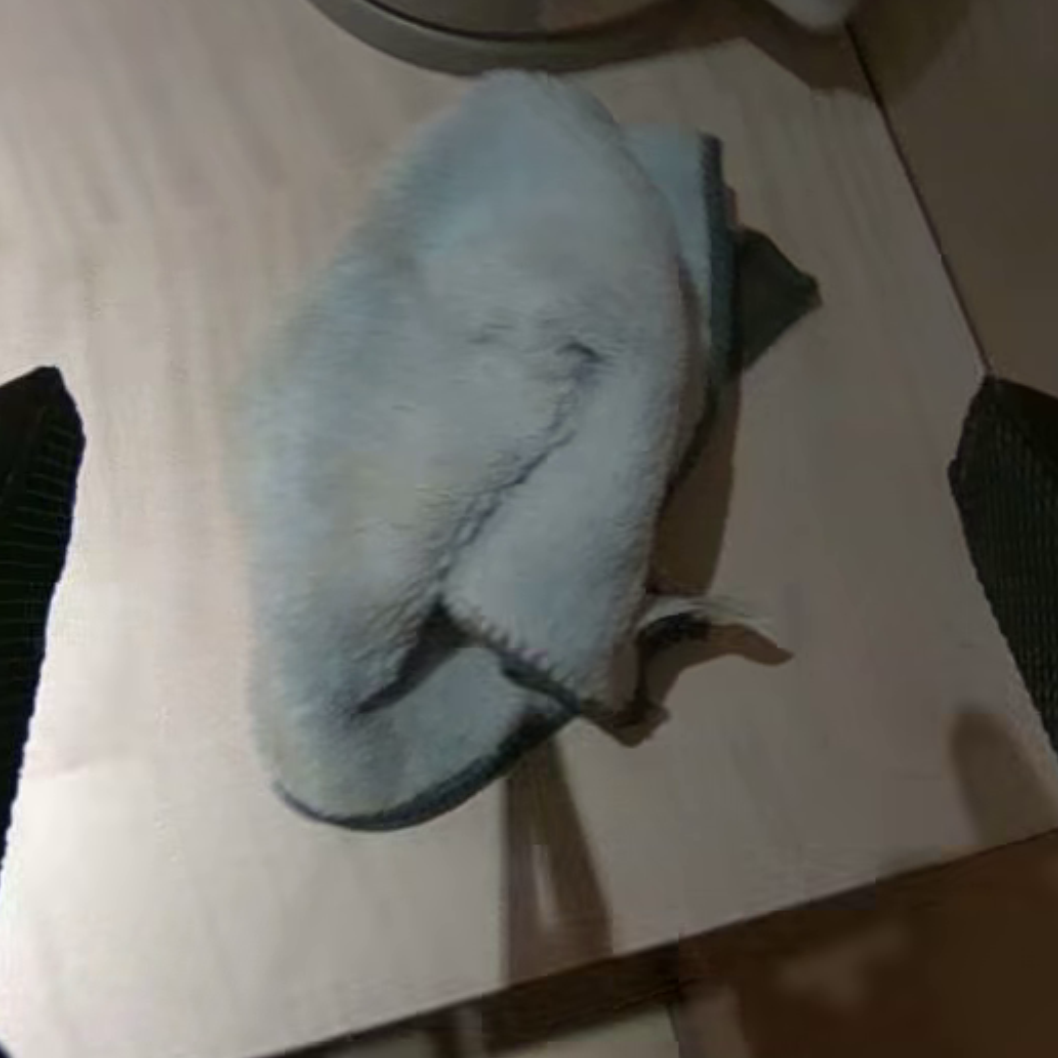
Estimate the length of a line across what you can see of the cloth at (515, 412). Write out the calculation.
Physical size ≈ 16.0 cm
Endpoints: (474, 794), (553, 77)
Apparent size = √((553 - 474)² + (794 - 77)²) = 721 px
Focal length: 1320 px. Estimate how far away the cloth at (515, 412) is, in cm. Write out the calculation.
Distance from the camera = focal length · physical size / apparent size = 1320 · 16.0 / 721 = 29.3 cm
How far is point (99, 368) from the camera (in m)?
0.332
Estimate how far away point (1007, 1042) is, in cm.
30.4
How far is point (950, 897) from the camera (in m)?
0.302
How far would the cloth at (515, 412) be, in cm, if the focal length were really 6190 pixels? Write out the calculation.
Distance from the camera = focal length · physical size / apparent size = 6190 · 16.0 / 721 = 137.4 cm
